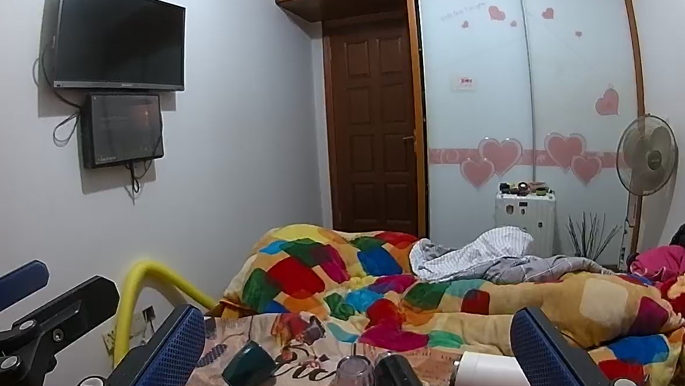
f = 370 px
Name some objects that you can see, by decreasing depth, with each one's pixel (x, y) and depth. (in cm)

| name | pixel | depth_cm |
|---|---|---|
| brown wooden door | [371, 109] | 303.8 |
| electric fan | [647, 158] | 139.7 |
| colorful patchwork blanket | [363, 287] | 117.0 |

